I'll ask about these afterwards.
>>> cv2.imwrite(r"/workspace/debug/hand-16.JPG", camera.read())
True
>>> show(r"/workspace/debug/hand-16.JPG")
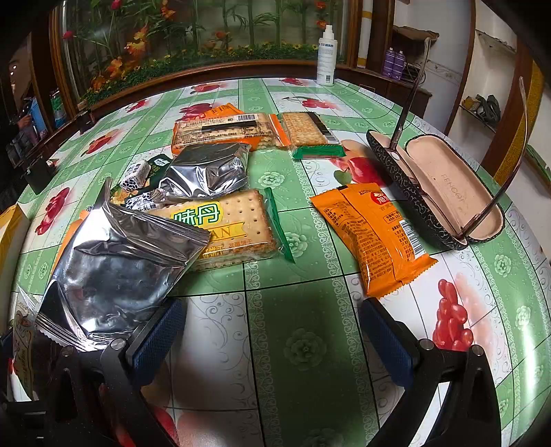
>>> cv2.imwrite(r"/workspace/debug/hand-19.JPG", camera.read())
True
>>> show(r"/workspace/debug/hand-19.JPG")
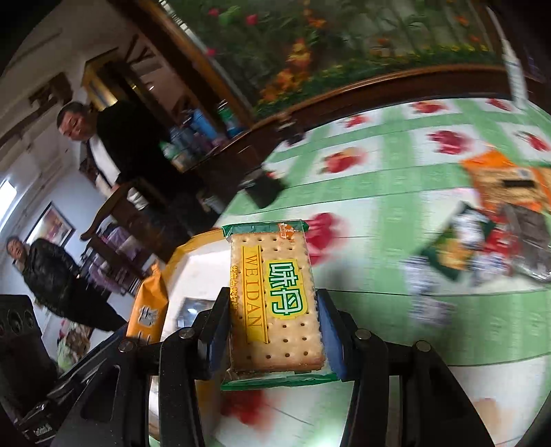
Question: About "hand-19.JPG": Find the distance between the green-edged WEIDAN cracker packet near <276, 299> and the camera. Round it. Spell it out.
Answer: Four inches

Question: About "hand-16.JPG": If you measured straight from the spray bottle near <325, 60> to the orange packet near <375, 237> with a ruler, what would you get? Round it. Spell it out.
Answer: Nineteen inches

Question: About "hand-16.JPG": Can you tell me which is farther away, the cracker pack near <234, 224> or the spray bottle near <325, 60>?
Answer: The spray bottle

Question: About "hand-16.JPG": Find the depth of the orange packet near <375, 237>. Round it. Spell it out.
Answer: Five inches

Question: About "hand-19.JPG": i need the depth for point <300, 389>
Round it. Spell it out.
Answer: Six inches

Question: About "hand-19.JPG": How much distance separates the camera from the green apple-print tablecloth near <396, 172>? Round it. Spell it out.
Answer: Ten inches

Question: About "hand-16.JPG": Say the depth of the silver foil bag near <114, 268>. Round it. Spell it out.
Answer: Three inches

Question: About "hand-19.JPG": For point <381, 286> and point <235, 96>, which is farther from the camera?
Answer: Point <235, 96>

